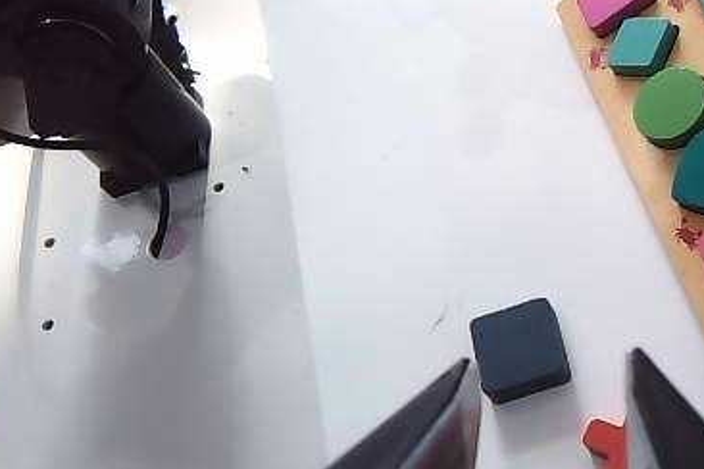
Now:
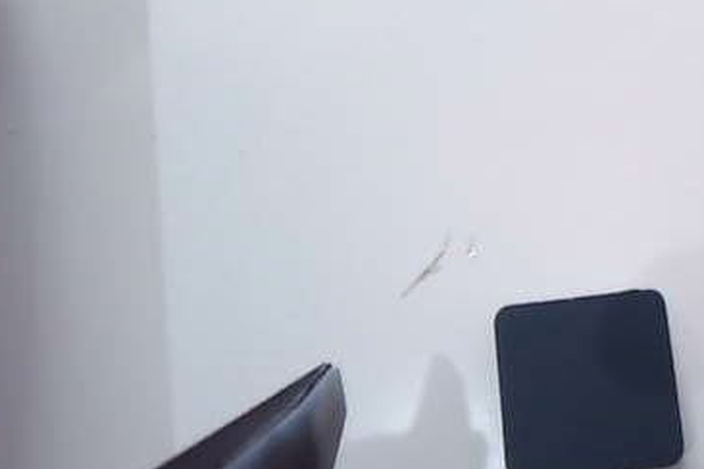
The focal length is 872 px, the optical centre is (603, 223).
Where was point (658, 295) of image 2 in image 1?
[546, 300]
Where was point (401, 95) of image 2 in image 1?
[419, 245]
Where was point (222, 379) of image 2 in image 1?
[344, 393]
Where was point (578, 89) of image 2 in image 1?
[503, 224]
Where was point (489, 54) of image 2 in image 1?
[460, 218]
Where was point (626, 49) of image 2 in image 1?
[524, 201]
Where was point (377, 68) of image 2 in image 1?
[407, 236]
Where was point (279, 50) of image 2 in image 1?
[360, 239]
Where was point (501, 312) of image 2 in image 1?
[472, 322]
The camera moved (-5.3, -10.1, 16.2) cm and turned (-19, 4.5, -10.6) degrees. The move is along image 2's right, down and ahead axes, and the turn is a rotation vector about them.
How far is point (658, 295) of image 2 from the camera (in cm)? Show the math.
In image 1: (546, 300)
Lens distortion: small
Corrected for the turn = (546, 300) rotated by (19, -4.5, 10.6) degrees = (488, -12)
Disparity in y = -12 − 295 = -307 px
Pixels from centre = -12 − 223 = -235 px
Depth = (focal length × move down − pixels from centre × move ahead) ÷ disparity = (872 × (-10.1) − (-235) × 16.2) ÷ (-307) = (-8807.2 − (-3807)) ÷ (-307) = -5000.2 ÷ (-307) = 16.3 cm
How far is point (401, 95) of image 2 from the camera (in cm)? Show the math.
In image 1: (419, 245)
Lens distortion: small
Corrected for the turn = (419, 245) rotated by (19, -4.5, 10.6) degrees = (361, -99)
Disparity in y = -99 − 95 = -194 px
Pixels from centre = -99 − 223 = -322 px
Depth = (focal length × move down − pixels from centre × move ahead) ÷ disparity = (872 × (-10.1) − (-322) × 16.2) ÷ (-194) = (-8807.2 − (-5216.4)) ÷ (-194) = -3590.8 ÷ (-194) = 18.5 cm
